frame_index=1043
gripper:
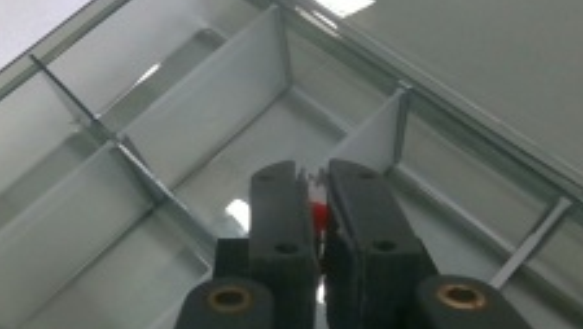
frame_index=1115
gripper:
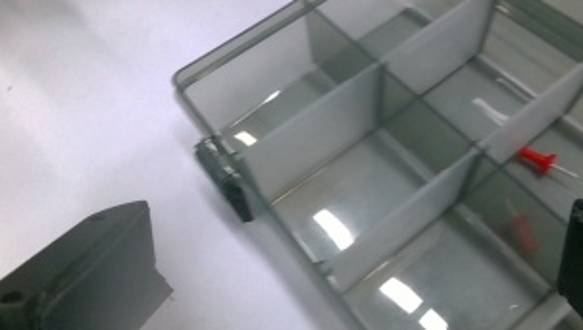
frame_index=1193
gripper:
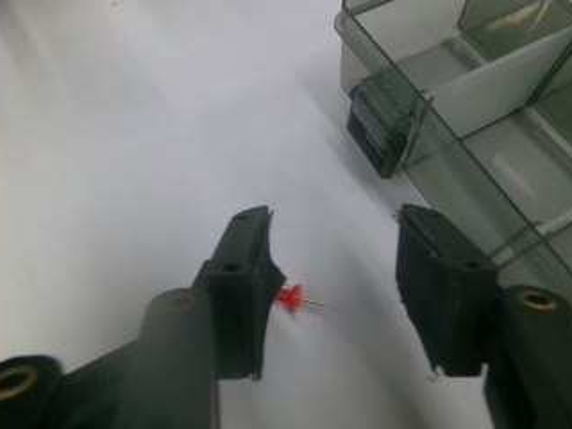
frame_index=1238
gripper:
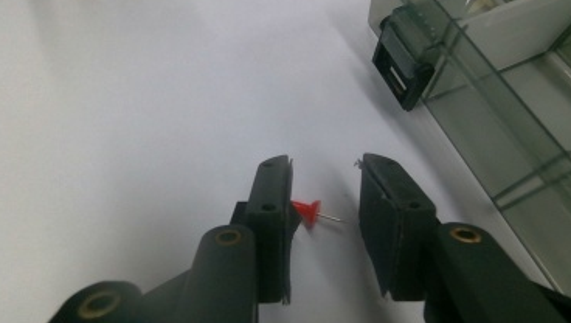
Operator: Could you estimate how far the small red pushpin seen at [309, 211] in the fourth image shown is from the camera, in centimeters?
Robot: Estimated at 11.8 cm.
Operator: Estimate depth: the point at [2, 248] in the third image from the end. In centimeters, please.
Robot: About 19.2 cm.
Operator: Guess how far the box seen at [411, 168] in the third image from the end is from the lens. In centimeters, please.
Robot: That's 17.5 cm.
